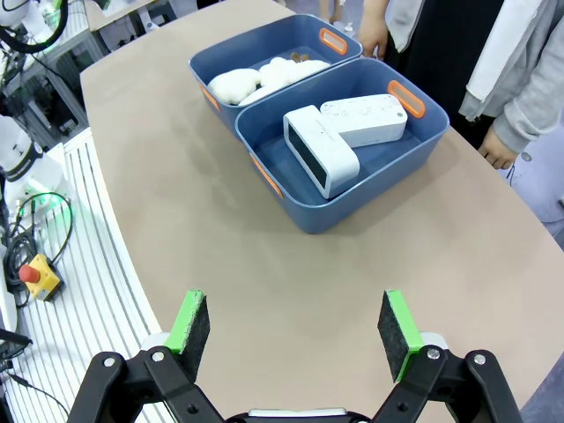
The surface at column 246, row 76 is at a depth of fifty-four centimetres.
Of the surface at column 291, row 213 and the surface at column 56, row 194, the lower depth value goes to the surface at column 291, row 213.
The depth at the surface at column 154, row 99 is sixty-two centimetres.
From the viewpoint of this photo, the surface at column 415, row 359 is nine centimetres away.
